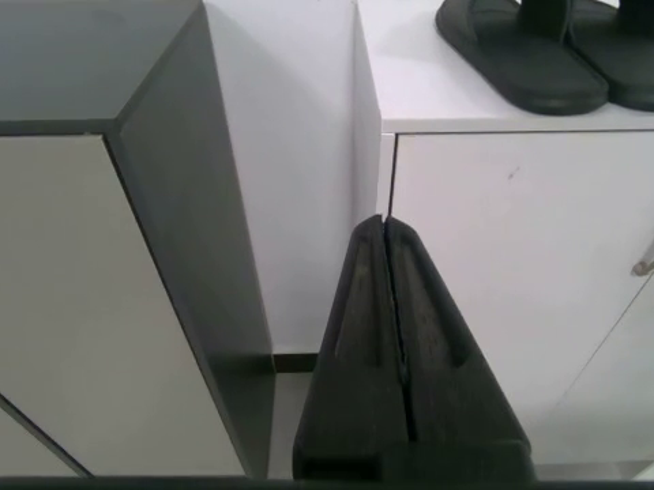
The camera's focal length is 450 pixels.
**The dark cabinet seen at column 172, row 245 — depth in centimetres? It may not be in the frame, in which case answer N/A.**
39.4 cm.

